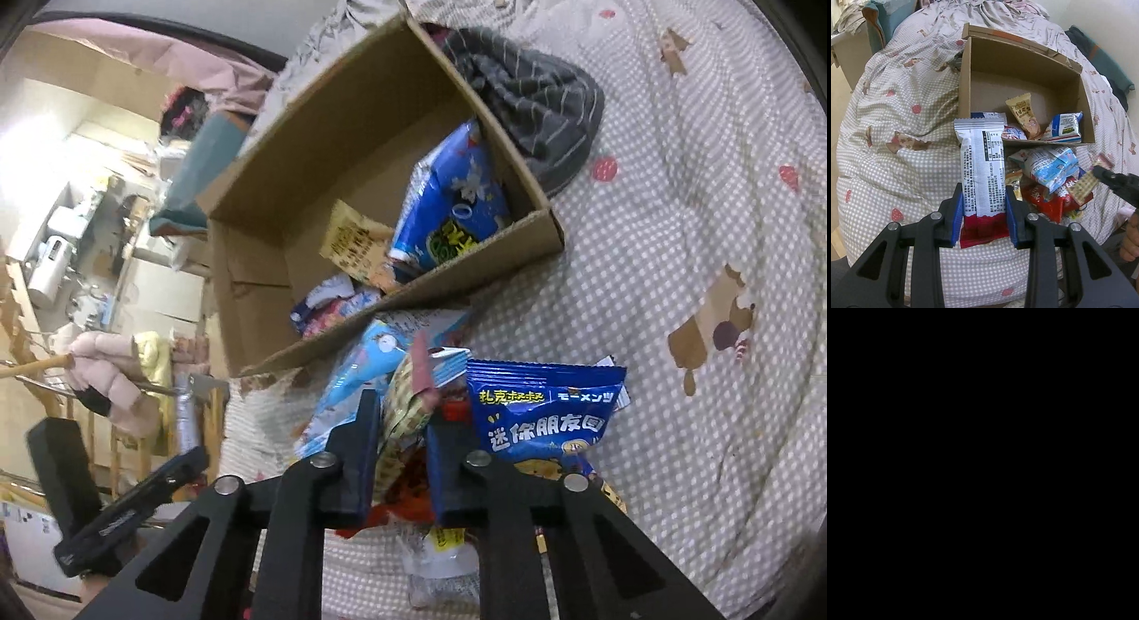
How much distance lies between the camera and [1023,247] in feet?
0.21

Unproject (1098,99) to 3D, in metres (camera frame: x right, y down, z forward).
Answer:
(0.502, -0.238, 0.466)

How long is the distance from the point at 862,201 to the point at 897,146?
0.360 ft

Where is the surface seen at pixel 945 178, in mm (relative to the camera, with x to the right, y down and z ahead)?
(-60, 37, 215)

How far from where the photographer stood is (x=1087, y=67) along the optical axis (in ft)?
1.94

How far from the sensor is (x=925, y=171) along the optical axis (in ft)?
0.68

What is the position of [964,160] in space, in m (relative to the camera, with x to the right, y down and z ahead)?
(-0.015, 0.005, 0.109)

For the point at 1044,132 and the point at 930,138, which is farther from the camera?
the point at 1044,132

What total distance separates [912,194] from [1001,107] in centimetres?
24.4

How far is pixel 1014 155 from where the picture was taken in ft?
0.84

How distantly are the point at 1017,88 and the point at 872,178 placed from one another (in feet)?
1.18

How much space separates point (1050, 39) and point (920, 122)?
967 mm

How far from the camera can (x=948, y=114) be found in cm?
27.1

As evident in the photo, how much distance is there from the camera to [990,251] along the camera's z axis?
19.9 cm

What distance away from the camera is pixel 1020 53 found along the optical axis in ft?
0.76

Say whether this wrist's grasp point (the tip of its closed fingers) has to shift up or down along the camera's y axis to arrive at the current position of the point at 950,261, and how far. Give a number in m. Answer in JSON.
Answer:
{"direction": "down", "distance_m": 0.128}

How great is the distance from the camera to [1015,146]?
247mm

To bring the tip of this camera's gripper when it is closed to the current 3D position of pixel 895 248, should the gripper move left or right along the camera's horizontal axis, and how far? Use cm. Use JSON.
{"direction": "left", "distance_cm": 4.1}

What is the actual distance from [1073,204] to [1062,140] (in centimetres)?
12.8

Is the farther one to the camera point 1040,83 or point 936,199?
point 1040,83

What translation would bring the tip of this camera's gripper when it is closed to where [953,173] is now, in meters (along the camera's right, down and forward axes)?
(-0.046, -0.003, 0.087)

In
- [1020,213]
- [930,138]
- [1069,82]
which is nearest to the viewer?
[1020,213]

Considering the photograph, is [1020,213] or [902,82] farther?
[902,82]

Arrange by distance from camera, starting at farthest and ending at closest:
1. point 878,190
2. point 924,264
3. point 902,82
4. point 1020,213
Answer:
point 902,82
point 878,190
point 1020,213
point 924,264

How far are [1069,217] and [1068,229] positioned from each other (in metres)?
0.19

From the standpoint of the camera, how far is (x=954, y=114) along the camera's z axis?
0.902ft

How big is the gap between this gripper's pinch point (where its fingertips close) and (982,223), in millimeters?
38
